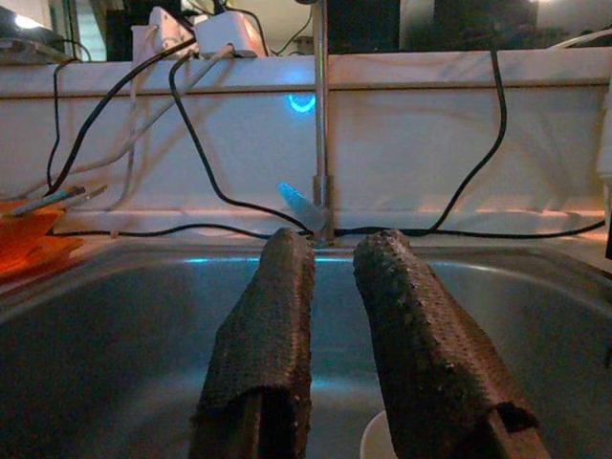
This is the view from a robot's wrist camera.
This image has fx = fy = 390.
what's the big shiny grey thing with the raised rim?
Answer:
a metal basin, like a sink
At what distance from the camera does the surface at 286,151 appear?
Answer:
50.9 cm
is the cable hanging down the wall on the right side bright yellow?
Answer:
no, it's black
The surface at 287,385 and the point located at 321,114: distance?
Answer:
43.1 cm
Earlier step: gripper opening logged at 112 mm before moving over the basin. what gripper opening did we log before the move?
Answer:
112 mm
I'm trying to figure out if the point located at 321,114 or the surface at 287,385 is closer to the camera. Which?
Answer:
the surface at 287,385
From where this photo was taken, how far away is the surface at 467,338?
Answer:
6.2 cm
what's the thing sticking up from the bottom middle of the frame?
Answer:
It's the gripper's two dark, rough-textured fingers.
